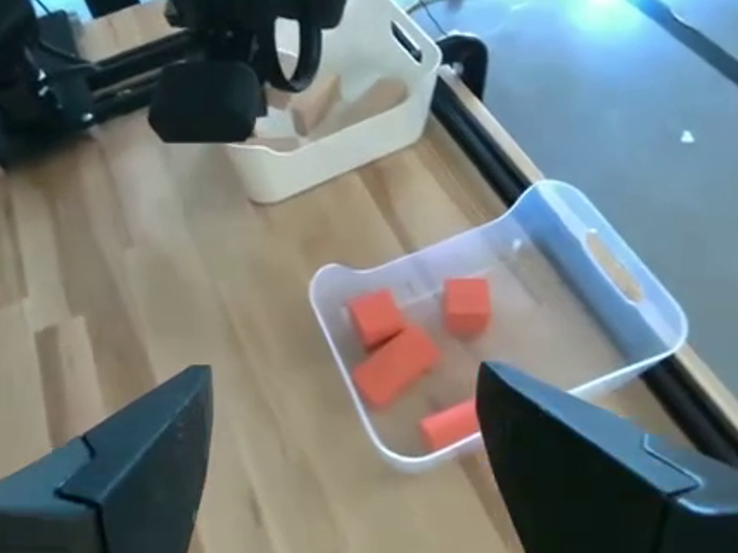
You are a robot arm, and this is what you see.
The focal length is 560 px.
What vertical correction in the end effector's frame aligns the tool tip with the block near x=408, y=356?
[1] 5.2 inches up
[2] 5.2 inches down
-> [2] 5.2 inches down
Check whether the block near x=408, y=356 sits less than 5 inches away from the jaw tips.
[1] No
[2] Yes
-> [1] No
